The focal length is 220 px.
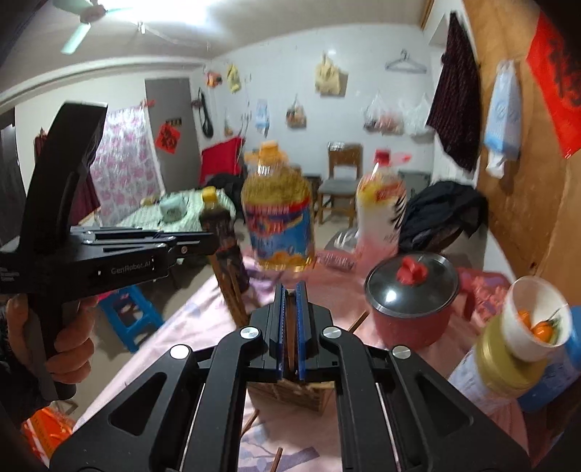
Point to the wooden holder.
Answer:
(286, 394)

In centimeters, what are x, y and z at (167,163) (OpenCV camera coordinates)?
(-155.2, -85.5, 240.2)

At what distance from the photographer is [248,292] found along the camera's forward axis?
544 mm

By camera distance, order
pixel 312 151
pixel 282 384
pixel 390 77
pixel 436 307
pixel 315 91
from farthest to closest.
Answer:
pixel 312 151 → pixel 315 91 → pixel 390 77 → pixel 436 307 → pixel 282 384

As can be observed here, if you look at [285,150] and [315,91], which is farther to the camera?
[285,150]

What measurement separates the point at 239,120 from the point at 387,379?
2981 mm

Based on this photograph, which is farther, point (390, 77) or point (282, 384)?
point (390, 77)

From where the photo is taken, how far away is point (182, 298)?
1560 mm

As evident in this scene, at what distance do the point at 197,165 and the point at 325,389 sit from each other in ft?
10.476

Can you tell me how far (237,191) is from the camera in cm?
243.3

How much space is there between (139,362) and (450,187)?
115.7 cm

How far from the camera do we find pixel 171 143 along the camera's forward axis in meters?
2.404

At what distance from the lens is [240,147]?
266.9cm

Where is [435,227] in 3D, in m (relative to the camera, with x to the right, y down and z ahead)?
(0.534, -0.019, 0.708)

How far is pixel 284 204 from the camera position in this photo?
465mm

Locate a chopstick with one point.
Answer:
(289,349)

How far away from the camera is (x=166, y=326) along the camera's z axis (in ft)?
1.442

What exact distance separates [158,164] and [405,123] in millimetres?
2758

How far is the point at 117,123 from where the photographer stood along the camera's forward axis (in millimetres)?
1616
